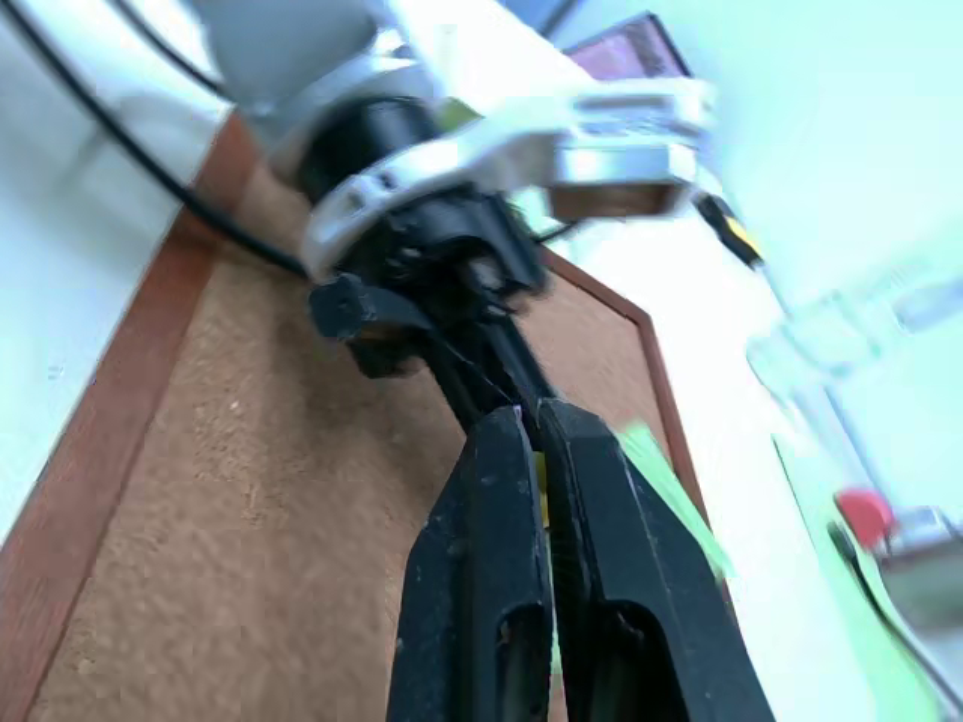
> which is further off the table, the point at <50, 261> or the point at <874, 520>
the point at <874, 520>
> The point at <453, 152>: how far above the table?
9 centimetres
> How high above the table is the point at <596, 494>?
12 centimetres
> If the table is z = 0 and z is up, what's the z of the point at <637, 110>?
13 centimetres
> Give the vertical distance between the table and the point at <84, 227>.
0 centimetres
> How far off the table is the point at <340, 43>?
9 centimetres
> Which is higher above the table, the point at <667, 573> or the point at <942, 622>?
the point at <667, 573>
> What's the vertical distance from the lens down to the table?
16 centimetres
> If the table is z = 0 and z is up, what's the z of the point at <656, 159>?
13 centimetres
